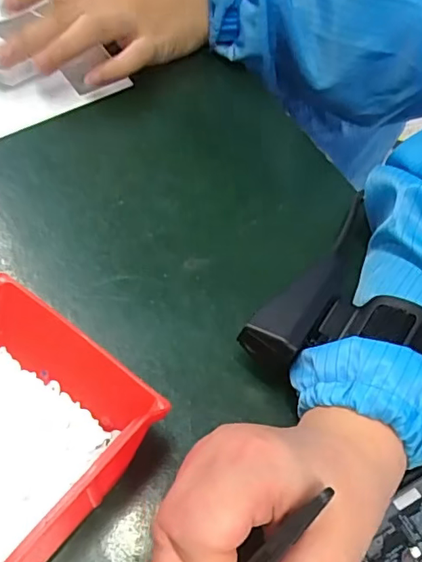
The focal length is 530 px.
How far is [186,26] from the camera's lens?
0.420 m

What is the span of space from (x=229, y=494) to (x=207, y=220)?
0.710 feet

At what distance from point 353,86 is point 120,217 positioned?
0.749ft

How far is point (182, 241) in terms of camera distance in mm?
348

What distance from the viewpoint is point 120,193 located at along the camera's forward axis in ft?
1.194

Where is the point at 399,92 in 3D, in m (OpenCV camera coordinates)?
(0.148, -0.145, 0.462)

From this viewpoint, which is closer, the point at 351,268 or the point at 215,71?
the point at 351,268

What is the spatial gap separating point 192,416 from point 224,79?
27.3 centimetres

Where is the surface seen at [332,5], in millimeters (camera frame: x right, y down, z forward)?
(83, -189, 418)

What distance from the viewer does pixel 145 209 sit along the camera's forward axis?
359 millimetres

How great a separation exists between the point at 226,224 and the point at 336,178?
86mm

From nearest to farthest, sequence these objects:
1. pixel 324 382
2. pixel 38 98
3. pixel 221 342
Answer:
pixel 324 382, pixel 221 342, pixel 38 98

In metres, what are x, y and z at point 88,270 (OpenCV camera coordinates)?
(-0.077, -0.005, 0.328)

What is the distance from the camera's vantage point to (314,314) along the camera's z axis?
0.910 feet

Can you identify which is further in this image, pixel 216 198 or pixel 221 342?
pixel 216 198

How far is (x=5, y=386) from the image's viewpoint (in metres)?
0.273

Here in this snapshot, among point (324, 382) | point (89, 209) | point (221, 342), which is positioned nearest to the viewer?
point (324, 382)

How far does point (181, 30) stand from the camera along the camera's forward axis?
41.7cm

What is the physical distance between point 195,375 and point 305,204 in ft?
0.476

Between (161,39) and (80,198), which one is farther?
(161,39)

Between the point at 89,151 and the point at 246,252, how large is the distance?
13.5 centimetres

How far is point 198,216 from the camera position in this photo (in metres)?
0.360

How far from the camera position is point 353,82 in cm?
45.6
